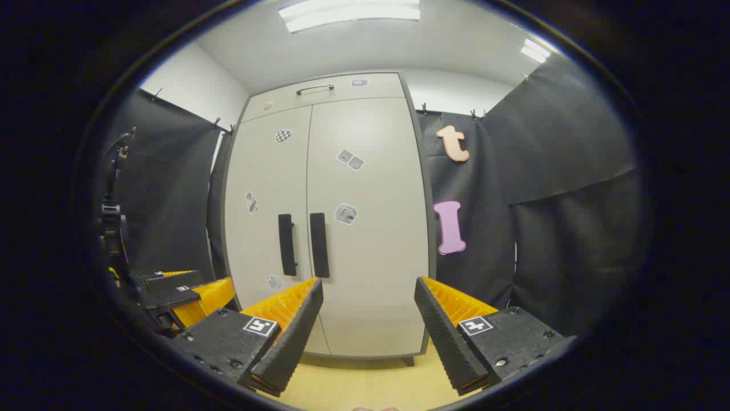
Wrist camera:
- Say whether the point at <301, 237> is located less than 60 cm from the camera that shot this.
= Yes
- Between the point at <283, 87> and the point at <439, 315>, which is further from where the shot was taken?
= point at <283, 87>
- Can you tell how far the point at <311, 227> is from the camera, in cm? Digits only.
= 34.2
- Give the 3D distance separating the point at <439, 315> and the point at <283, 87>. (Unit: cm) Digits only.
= 72.8
